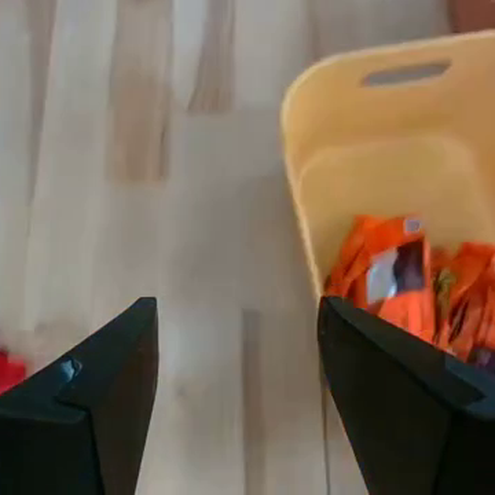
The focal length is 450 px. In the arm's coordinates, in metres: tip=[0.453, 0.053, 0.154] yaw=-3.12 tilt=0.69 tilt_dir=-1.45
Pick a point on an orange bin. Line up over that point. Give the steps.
Orange bin: pixel (450, 129)
Where the gripper would land: (250, 366)
Error right in the picture: about 0.126 m
Error up in the picture: about 0.136 m
Picture right, in the arm's axes = (cos(yaw), sin(yaw)) = (cos(-3.12), sin(-3.12)) = (-1.000, -0.022)
Picture up, in the arm's axes = (-sin(yaw), cos(yaw)) = (0.022, -1.000)
Move = error right * picture right + error up * picture up = 0.126 * (-1.000, -0.022) + 0.136 * (0.022, -1.000) = (-0.123, -0.139) m
New position = tip + move = (0.453, 0.053) + (-0.123, -0.139) = (0.330, -0.086) m
Distance to move = sqrt((-0.123)^2 + (-0.139)^2) = 0.186 m
Already lined up (within 0.02 m)? 0.186 >= 0.02, so no
